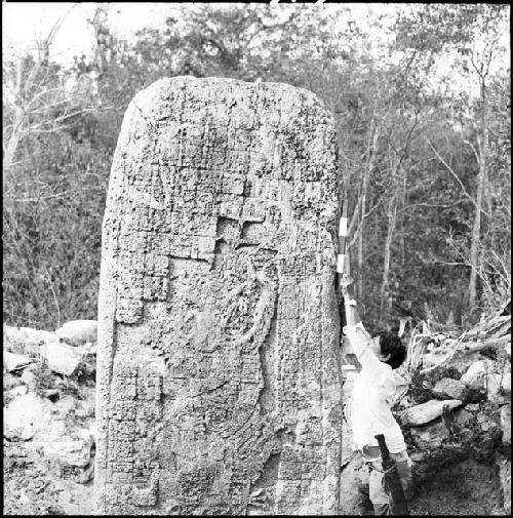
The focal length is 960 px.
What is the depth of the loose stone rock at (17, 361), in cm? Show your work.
Opposite edges: (3, 361), (32, 361)
Real span ≈ 21.5 cm
Apparent span = 32 − 3 = 29 px
Depth = focal length × real span / apparent span = 960 × 21.5 / 29 = 711.7 cm
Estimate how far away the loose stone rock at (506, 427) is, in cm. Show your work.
Opposite edges: (506, 404), (505, 445)
Real span ≈ 27.1 cm
Apparent span = √((506 − 505)² + (445 − 404)²) = 41 px
Depth = focal length × real span / apparent span = 960 × 27.1 / 41 = 634.5 cm
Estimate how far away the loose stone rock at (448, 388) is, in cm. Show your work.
Opposite edges: (435, 383), (466, 391)
Real span ≈ 23.8 cm
Apparent span = √((466 − 435)² + (391 − 383)²) = 32 px
Depth = focal length × real span / apparent span = 960 × 23.8 / 32 = 714.0 cm
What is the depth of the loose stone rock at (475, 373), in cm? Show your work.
Opposite edges: (460, 381), (494, 365)
Real span ≈ 28.9 cm
Apparent span = √((494 − 460)² + (381 − 365)²) = 38 px
Depth = focal length × real span / apparent span = 960 × 28.9 / 38 = 730.1 cm
